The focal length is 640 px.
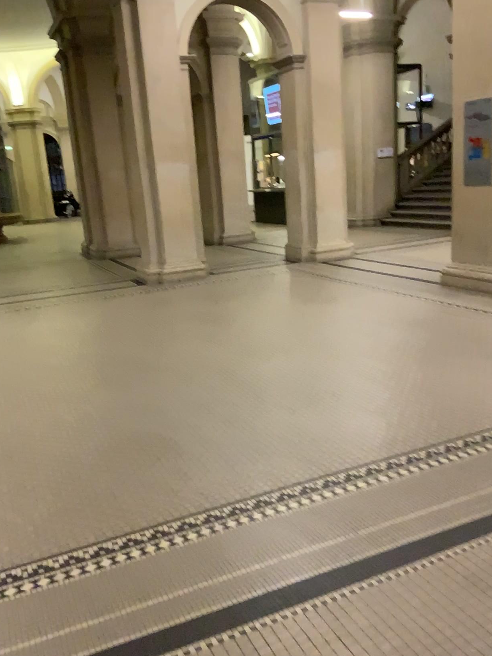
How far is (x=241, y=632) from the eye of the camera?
2160mm

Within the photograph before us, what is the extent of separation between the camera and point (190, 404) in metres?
4.31

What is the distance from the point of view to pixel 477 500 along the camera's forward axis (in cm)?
286

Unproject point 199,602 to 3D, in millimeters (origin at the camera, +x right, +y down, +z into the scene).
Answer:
(-171, 1006, 2325)

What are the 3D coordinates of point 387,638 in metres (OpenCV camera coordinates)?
(0.47, 1.02, 2.09)

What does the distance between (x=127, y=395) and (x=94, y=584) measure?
7.13ft

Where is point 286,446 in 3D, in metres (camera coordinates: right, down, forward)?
(0.23, 0.67, 3.59)

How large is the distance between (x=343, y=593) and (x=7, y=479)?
1.97 m

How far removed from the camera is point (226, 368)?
197 inches

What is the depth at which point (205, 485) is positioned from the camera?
3206 mm

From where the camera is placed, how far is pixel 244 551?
8.57ft

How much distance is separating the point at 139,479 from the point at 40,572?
0.82 m

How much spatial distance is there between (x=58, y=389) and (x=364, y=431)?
7.79ft

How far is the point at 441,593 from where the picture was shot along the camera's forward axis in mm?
2283

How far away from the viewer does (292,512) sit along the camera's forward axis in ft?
9.48

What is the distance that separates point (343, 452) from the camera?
346 cm
